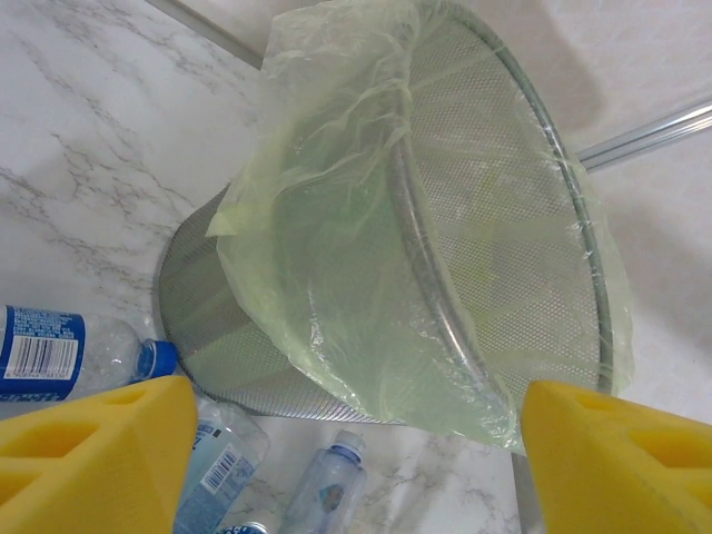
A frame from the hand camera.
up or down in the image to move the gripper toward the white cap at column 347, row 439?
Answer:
down
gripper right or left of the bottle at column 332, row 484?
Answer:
right
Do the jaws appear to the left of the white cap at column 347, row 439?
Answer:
no
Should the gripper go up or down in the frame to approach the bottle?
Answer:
down
